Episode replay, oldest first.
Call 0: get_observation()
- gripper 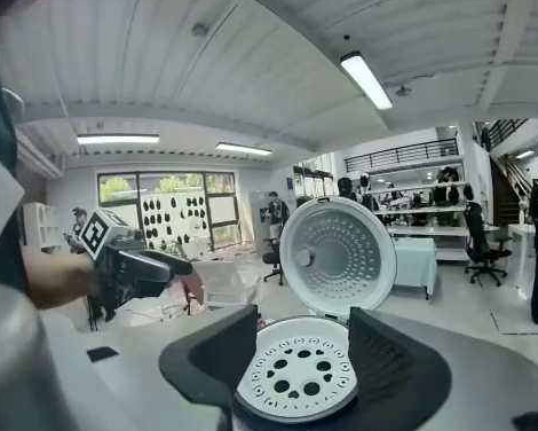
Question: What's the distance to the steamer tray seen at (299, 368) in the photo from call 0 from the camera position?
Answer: Close to 0.25 m.

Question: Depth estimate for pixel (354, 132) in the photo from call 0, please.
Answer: Roughly 3.44 m from the viewpoint.

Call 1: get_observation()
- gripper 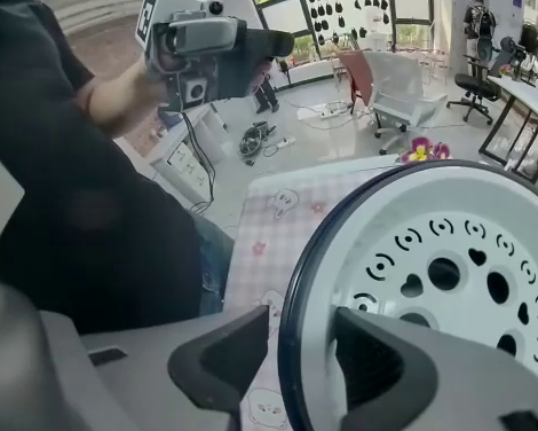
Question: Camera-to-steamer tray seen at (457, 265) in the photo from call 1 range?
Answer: 0.08 m, roughly.

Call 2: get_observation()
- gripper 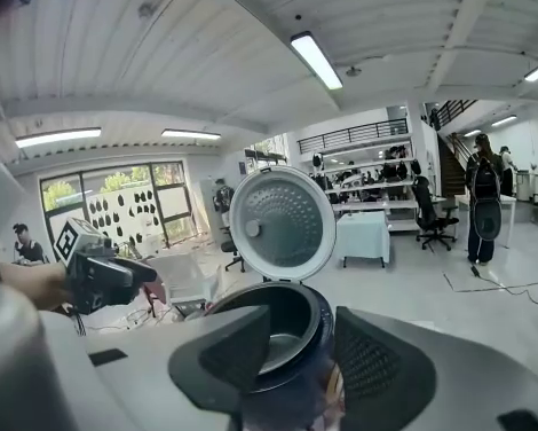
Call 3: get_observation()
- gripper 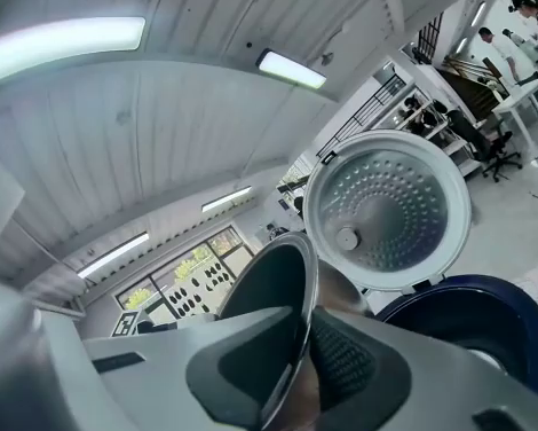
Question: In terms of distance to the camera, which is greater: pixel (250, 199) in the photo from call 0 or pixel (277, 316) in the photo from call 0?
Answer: Pixel (250, 199) in the photo from call 0, it's more distant.

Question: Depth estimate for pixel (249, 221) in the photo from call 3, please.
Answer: Estimated at 5.42 m.

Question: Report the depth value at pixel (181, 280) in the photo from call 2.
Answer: The depth is 1.55 m.

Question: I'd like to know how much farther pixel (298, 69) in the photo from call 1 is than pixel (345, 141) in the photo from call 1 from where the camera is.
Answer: About 1.11 m.

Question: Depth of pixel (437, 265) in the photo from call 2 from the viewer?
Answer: About 1.46 m.

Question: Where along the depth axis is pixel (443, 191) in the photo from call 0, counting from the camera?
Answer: Estimated at 2.03 m.

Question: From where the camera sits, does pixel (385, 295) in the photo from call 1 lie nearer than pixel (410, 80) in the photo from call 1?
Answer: yes

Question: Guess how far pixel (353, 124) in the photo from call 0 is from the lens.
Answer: Maybe 3.04 m.

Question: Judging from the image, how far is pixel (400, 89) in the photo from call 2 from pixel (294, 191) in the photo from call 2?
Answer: The distance is about 3.96 m.

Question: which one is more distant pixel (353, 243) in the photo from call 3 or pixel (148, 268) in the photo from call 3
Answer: Pixel (148, 268) in the photo from call 3 is farther.

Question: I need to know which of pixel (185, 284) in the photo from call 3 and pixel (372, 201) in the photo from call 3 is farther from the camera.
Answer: Pixel (185, 284) in the photo from call 3, I'd say.

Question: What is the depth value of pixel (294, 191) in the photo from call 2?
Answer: I'd say 0.36 m.

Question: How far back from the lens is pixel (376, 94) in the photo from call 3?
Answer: Around 5.39 m.

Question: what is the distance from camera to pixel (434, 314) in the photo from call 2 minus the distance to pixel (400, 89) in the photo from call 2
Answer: My estimate is -1.44 m.

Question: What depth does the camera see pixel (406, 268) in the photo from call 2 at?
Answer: Roughly 1.65 m.

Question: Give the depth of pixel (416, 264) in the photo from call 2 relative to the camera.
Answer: 1.66 m, roughly.

